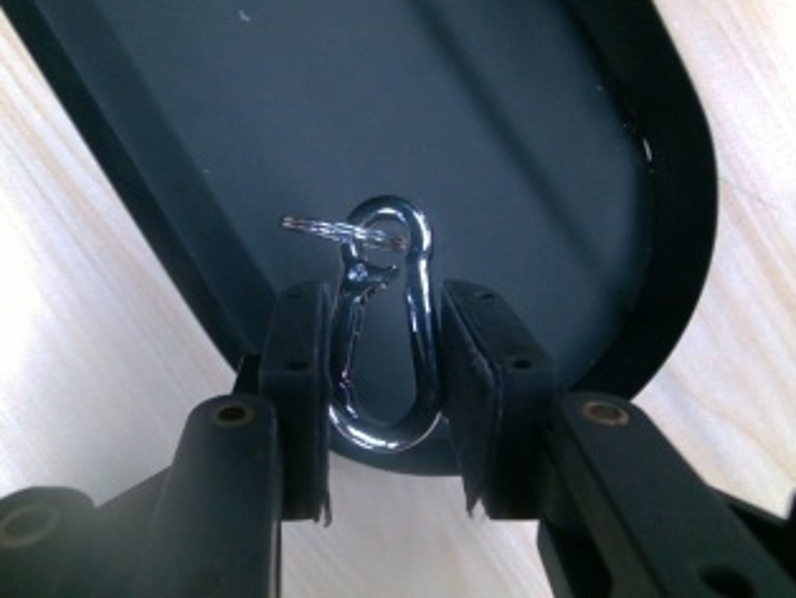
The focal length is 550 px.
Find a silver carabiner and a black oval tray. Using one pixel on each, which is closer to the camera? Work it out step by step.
Silver carabiner: pixel (366, 277), depth ≈ 11.5 cm
Black oval tray: pixel (495, 105), depth ≈ 18.1 cm
Depths: 11.5 < 18.1
Closer to the camera: silver carabiner
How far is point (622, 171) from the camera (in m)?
0.181
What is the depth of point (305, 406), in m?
0.077
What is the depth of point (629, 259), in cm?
18.4
